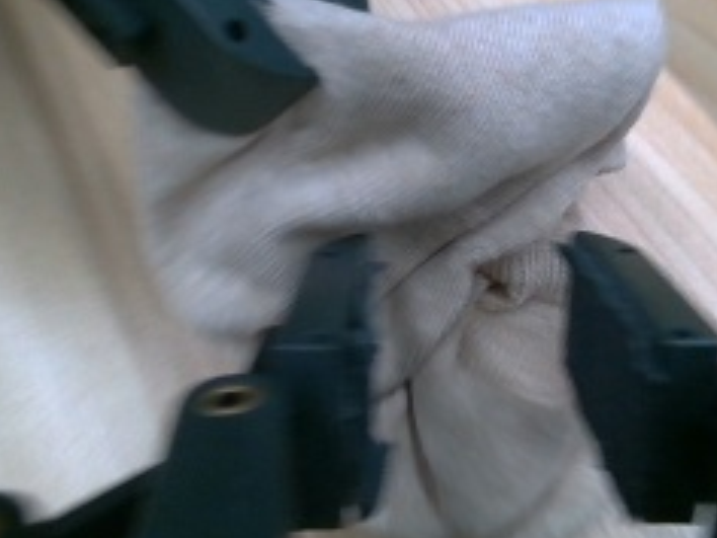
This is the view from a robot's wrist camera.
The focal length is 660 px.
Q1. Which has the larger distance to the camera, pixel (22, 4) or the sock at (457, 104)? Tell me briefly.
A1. Pixel (22, 4).

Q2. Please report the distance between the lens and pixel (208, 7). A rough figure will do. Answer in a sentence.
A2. Pixel (208, 7) sits about 8 centimetres away.

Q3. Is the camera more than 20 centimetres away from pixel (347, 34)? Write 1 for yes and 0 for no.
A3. 0

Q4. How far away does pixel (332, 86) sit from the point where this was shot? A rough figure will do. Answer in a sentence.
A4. Pixel (332, 86) sits about 8 centimetres away.

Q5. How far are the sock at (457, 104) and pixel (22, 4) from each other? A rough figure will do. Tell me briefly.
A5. Around 14 centimetres, point to point.

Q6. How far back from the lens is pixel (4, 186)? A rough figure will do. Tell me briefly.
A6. 15 centimetres.

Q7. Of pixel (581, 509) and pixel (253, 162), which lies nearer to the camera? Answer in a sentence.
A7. Pixel (253, 162) sits closer.

